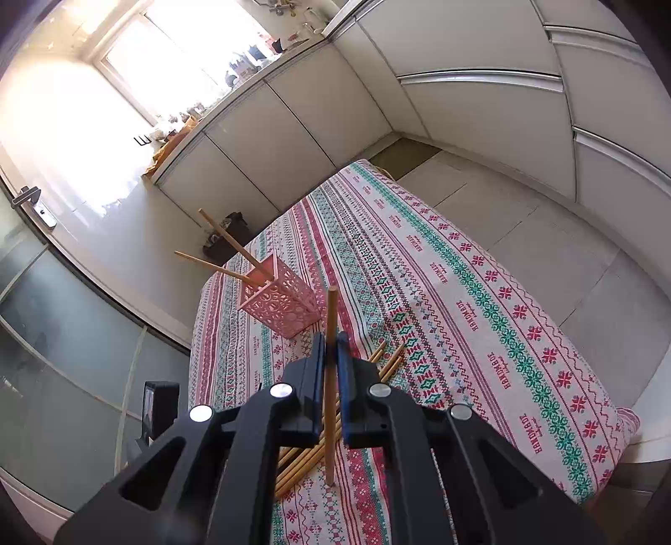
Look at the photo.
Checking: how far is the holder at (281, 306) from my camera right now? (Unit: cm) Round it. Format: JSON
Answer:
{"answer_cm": 35}
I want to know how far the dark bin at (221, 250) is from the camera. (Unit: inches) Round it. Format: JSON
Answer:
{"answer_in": 47}
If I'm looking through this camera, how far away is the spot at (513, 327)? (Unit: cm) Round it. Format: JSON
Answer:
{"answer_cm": 20}
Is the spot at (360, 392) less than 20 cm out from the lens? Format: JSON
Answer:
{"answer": true}
